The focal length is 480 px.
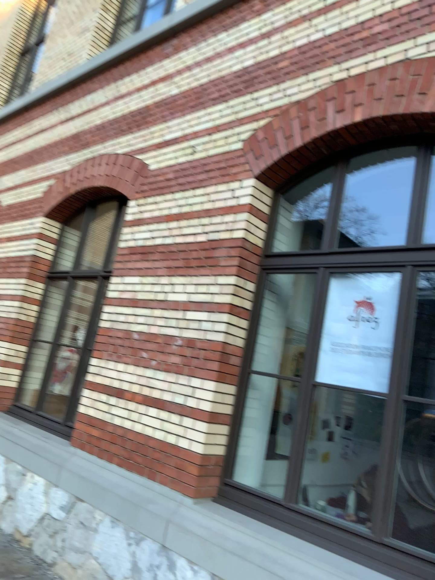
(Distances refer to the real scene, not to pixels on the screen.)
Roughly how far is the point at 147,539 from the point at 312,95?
3239 mm

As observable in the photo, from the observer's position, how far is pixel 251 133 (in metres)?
3.73

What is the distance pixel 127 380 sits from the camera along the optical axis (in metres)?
3.85

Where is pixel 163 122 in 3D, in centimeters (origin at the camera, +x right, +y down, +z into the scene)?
(-51, -153, 454)

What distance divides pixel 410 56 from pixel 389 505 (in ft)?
8.82

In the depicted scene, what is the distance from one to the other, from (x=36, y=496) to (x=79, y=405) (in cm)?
82

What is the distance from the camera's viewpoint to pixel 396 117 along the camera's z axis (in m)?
2.98

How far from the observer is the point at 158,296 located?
3.89 m

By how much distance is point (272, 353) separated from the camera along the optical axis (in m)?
4.25

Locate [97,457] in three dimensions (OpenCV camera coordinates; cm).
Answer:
(-95, 138, 382)

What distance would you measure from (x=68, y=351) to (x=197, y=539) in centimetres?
264

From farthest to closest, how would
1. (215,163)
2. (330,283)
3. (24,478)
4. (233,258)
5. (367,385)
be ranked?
(24,478) → (215,163) → (233,258) → (330,283) → (367,385)

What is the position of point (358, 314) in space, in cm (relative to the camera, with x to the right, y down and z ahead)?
(91, 20, 309)

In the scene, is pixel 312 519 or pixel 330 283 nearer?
pixel 312 519

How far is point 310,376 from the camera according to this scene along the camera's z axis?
3145 mm

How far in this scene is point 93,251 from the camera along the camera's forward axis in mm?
4902

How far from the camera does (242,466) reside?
12.4ft

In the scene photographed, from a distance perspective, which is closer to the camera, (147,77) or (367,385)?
(367,385)

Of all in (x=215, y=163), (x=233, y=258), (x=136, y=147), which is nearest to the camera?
(x=233, y=258)

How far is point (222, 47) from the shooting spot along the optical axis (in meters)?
4.27

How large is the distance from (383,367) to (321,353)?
1.45 feet

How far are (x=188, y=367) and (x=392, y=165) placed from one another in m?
2.25

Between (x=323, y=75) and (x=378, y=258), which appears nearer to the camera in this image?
(x=378, y=258)
